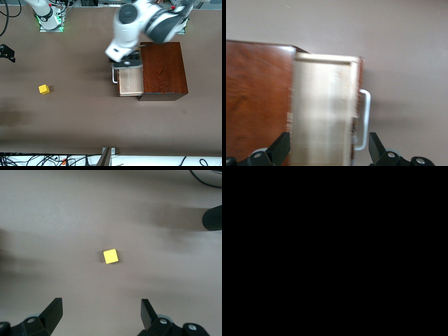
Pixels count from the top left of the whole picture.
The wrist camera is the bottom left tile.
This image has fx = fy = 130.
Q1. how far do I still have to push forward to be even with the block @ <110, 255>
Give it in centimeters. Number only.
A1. 37.5

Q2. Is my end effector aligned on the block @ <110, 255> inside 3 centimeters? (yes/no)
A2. Yes

